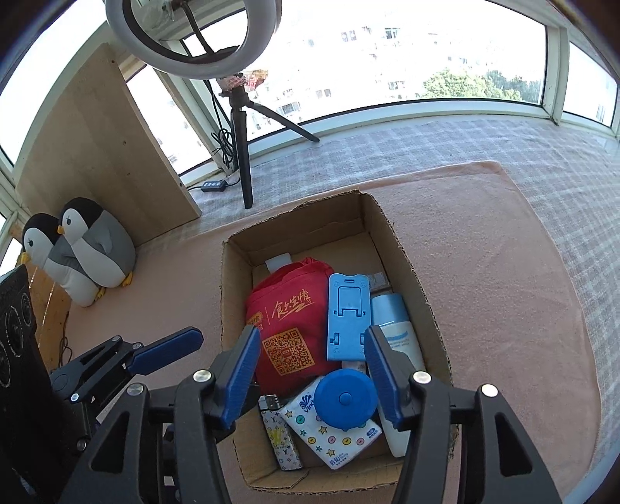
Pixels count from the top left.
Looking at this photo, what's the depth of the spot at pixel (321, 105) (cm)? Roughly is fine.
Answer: It's about 41 cm away.
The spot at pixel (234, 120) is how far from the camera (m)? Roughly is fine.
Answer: Approximately 0.30 m.
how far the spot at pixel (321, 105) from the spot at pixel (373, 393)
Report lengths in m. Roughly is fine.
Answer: Straight line: 0.50 m.
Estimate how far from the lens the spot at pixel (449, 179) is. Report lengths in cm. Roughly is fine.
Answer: About 29 cm from the camera.
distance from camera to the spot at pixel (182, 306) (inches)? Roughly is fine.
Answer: 12 in, roughly.
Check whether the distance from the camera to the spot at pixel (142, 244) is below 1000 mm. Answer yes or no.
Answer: yes
